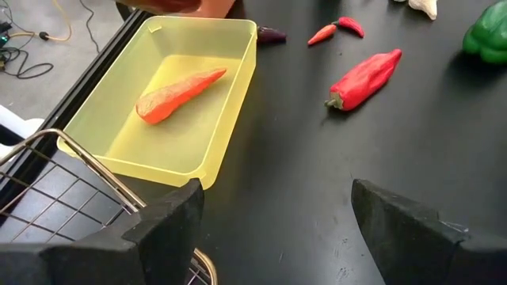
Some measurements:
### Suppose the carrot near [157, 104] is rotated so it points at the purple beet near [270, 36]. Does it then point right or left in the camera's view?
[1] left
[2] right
2

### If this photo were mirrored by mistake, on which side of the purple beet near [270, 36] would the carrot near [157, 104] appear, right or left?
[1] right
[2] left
1

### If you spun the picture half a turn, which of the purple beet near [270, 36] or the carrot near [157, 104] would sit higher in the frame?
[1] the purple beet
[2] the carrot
2

